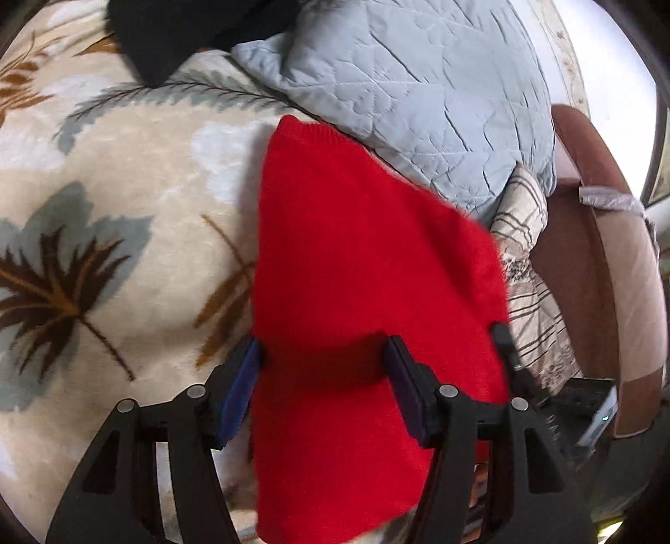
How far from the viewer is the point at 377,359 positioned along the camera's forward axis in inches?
4.75

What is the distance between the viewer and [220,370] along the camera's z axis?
8.7cm

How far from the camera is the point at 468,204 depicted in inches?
14.96

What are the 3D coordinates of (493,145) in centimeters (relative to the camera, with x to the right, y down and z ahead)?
(26.7, -20.0, 29.9)

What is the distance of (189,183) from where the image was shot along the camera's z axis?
147 mm

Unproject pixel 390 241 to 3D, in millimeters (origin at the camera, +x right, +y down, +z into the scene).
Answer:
(45, -21, 164)

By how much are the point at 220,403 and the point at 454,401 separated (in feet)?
0.24

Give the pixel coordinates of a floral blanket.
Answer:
[104,188]

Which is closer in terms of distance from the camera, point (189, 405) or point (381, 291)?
point (189, 405)

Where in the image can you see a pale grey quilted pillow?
[418, 92]

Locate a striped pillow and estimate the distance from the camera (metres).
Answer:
[527, 260], 0.436 metres

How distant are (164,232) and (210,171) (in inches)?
2.21

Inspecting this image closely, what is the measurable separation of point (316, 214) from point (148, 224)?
0.343 feet

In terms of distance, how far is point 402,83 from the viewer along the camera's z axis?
205mm

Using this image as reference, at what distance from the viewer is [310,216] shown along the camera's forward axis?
15.2 cm

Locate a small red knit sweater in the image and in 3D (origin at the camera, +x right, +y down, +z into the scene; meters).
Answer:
[369,260], at (0.027, -0.008, 0.149)

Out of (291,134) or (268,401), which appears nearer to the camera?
(268,401)

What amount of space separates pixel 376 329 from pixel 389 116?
22.8 centimetres

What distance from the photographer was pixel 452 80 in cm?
20.9

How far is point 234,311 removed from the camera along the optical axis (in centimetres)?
15.1

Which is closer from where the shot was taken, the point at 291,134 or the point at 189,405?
the point at 189,405
